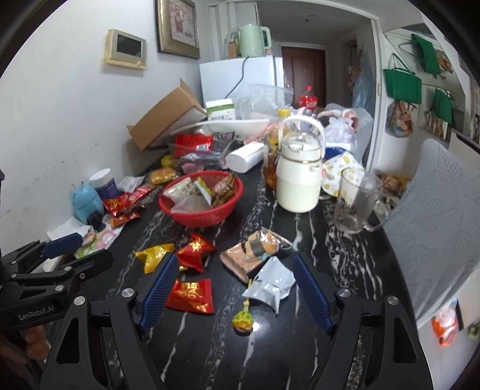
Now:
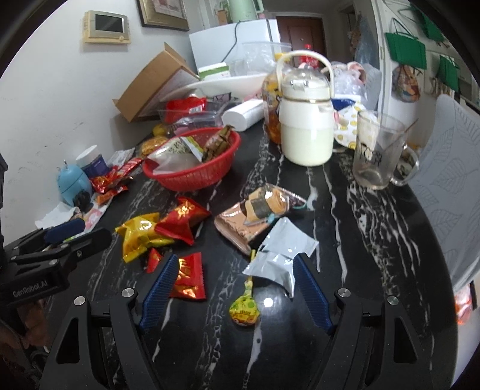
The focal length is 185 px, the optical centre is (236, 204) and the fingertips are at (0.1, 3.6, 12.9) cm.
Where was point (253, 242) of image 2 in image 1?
[250, 273]
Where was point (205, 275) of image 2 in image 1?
[213, 295]
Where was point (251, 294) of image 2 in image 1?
[248, 310]
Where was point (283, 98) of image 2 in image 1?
[281, 155]
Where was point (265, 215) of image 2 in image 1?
[259, 254]
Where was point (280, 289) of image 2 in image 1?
[269, 308]
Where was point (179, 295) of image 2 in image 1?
[193, 309]
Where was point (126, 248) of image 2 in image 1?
[147, 271]
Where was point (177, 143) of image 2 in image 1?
[189, 184]
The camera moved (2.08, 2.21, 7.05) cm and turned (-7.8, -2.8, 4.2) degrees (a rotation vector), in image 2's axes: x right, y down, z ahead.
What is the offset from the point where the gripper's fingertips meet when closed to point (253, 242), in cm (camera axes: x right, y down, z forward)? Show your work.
In image 1: (250, 273)
Lens distortion: small
Without the rotation = (250, 273) rotated by (7.8, 2.8, -4.2) degrees = (262, 244)
Parallax in x = 262 − 253 = 9 px, too small to triangulate
Depth by eye ≈ 19.6 cm
Right of the camera = (x − centre x) × depth / focal length = (253 − 236) × 19.6 / 185 = 1.8 cm
Down from the camera = (y − centre y) × depth / focal length = (242 − 204) × 19.6 / 185 = 4.0 cm
From the fingertips = (right, down, depth) − fingertips = (1.8, 4.0, 19.6) − (0.1, 3.6, 12.9) = (1.7, 0.4, 6.7) cm
Is that point where the fingertips would close? no
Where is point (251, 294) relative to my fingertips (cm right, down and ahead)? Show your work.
In image 1: (248, 310)
Lens distortion: too large to triangulate
Depth by eye ≈ 16.8 cm
Right of the camera ≈ 1.5 cm
Down from the camera ≈ 8.9 cm
From the fingertips = (right, down, depth) − fingertips = (1.5, 8.9, 16.8) − (0.1, 3.6, 12.9) = (1.4, 5.3, 3.9) cm
Is that point where the fingertips would close? no
